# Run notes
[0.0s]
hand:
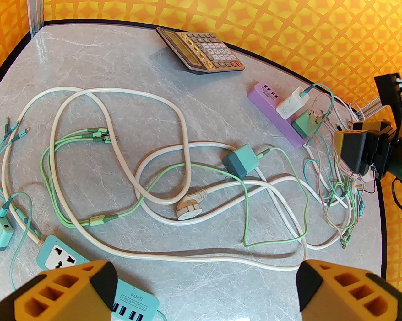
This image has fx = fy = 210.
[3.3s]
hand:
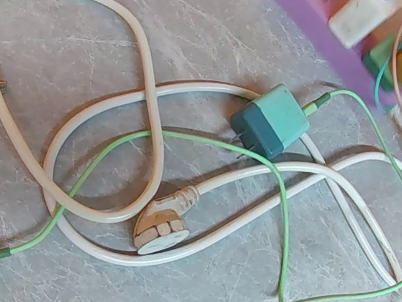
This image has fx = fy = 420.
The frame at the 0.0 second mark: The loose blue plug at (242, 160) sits 32.0 cm from the camera.
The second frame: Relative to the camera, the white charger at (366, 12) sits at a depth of 30.9 cm.
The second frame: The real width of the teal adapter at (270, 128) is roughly 5.1 cm.
